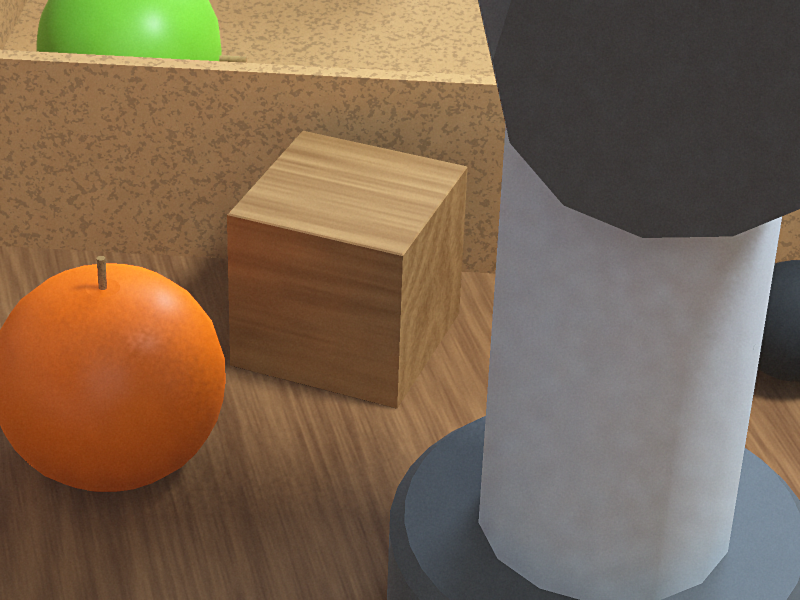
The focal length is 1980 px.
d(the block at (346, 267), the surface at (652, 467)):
15.7 centimetres
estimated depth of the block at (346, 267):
61.1 centimetres
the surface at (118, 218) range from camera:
69.7 centimetres
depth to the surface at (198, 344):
57.3 centimetres
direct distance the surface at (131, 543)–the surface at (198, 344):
6.1 centimetres
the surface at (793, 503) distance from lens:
54.5 centimetres
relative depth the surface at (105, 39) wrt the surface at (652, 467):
22.5 centimetres
